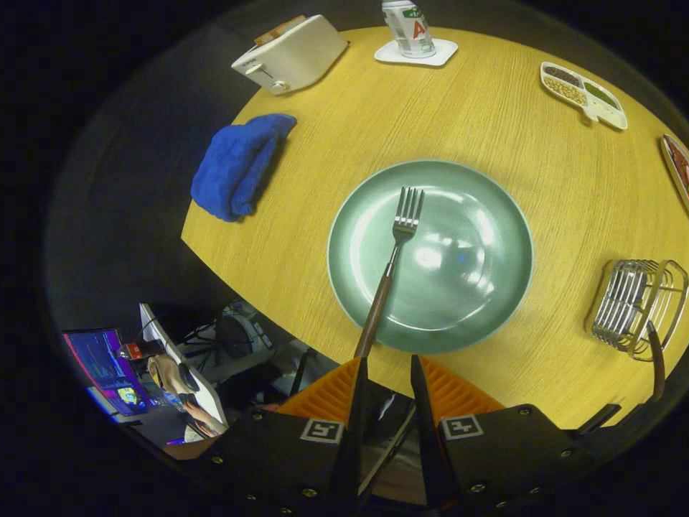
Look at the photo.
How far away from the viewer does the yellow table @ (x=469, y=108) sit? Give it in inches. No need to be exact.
Roughly 8 in
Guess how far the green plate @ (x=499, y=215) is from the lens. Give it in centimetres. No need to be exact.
Roughly 19 cm
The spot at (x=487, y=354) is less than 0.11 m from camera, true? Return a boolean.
False
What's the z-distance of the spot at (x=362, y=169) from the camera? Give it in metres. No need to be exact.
Roughly 0.27 m
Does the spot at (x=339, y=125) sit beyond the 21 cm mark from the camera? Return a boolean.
True
